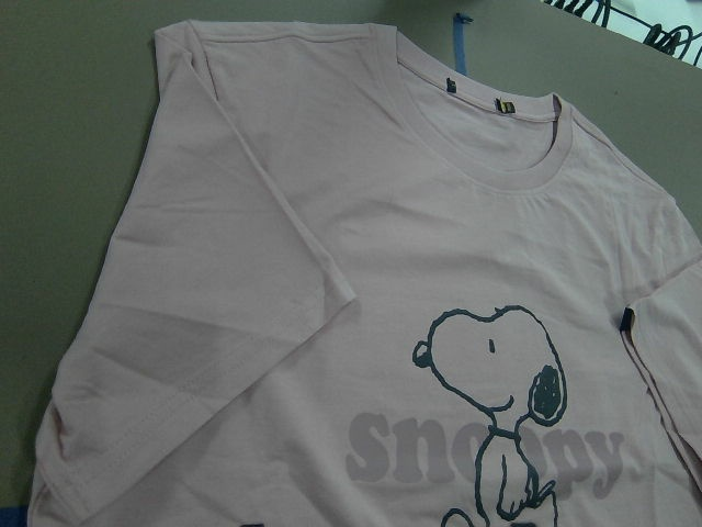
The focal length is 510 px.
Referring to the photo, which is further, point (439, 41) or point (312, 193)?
point (439, 41)

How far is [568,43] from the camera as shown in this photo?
0.474m

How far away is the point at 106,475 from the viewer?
0.222 m

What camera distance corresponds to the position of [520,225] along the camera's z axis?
379 millimetres

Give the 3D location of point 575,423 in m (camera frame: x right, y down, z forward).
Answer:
(0.152, 0.106, 0.346)

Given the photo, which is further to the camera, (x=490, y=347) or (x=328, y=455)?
(x=490, y=347)

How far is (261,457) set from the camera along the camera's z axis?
0.831ft

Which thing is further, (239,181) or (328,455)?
(239,181)

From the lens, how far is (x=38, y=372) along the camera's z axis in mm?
226

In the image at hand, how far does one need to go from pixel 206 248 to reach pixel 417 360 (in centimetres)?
14.0

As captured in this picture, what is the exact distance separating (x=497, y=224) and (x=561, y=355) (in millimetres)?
102

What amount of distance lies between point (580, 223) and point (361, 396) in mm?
241

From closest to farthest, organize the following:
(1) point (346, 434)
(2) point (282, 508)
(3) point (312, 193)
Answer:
(2) point (282, 508)
(1) point (346, 434)
(3) point (312, 193)

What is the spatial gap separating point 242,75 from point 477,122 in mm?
180

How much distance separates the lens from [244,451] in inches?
9.86

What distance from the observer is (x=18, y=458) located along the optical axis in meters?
0.213

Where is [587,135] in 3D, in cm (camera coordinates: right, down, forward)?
(20.6, -11.4, 44.5)

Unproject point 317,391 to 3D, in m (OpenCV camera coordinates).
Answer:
(-0.018, 0.067, 0.275)

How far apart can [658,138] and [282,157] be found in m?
0.390

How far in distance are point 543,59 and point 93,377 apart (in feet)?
1.409

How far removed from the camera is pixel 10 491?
8.23 inches

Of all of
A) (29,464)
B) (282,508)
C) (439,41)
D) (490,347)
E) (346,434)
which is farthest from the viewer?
(439,41)

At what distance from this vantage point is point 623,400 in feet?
1.219
